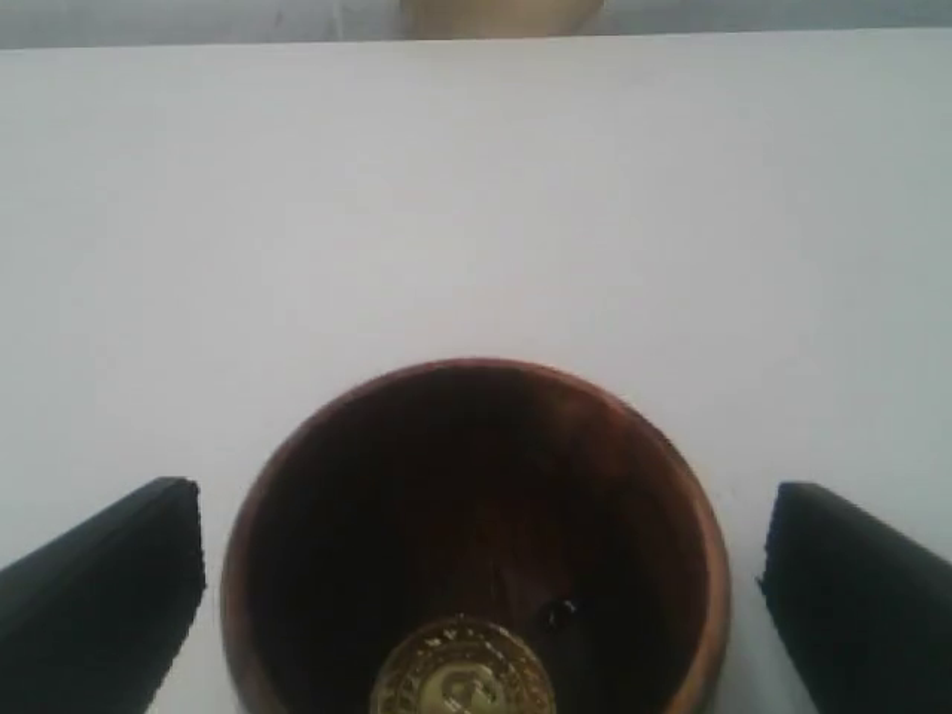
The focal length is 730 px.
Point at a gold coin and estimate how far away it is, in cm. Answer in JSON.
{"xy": [461, 665], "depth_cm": 14.8}
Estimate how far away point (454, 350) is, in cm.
22.5
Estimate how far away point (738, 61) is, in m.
0.408
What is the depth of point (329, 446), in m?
0.111
